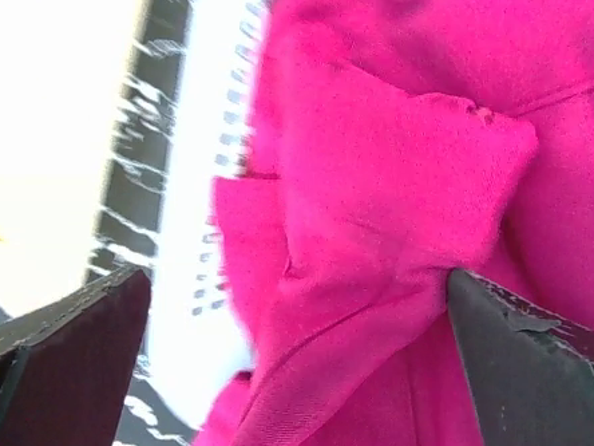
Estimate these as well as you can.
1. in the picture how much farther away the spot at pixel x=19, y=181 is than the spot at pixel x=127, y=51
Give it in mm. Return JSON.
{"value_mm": 71}
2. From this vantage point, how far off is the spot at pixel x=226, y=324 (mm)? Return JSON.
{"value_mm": 302}
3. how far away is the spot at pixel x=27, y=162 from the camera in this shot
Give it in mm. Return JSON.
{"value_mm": 434}
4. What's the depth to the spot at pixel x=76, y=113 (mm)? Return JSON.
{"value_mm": 400}
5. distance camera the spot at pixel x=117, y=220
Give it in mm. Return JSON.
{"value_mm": 414}
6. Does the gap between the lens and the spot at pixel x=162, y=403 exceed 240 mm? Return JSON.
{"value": true}
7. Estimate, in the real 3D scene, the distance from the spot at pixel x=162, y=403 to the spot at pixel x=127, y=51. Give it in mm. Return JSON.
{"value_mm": 278}
